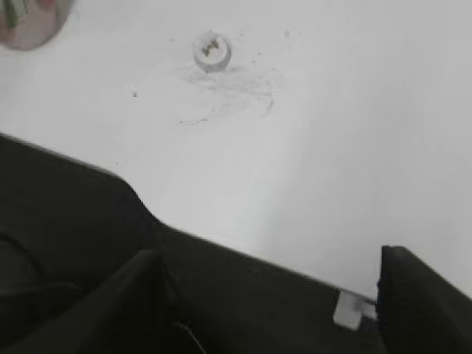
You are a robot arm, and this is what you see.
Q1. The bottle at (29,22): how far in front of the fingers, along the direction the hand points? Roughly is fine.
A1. roughly 0.26m

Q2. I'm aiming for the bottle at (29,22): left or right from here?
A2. left

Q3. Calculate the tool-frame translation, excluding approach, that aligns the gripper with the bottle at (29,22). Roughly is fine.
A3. left 0.19m, up 0.06m

